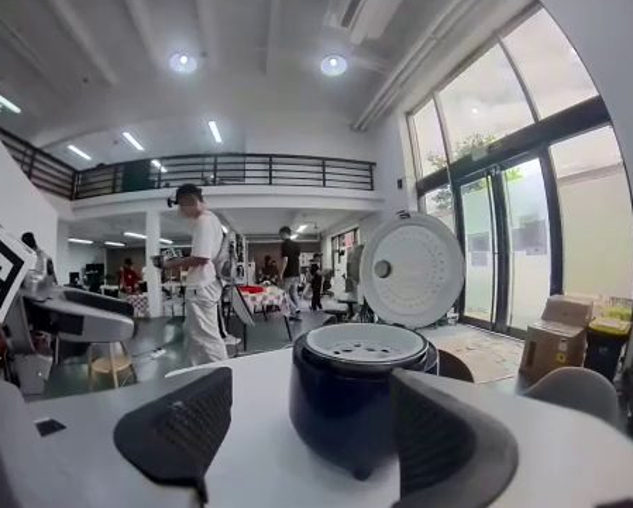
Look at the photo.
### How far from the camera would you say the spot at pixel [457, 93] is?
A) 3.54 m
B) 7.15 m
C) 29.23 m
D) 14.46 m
A)

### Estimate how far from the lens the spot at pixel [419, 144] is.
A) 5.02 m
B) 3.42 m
A)

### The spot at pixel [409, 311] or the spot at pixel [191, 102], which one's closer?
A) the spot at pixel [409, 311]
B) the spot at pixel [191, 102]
A)

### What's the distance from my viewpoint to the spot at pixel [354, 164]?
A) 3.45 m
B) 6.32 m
B)

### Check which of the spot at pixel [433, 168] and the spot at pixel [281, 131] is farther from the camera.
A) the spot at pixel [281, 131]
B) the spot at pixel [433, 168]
A)

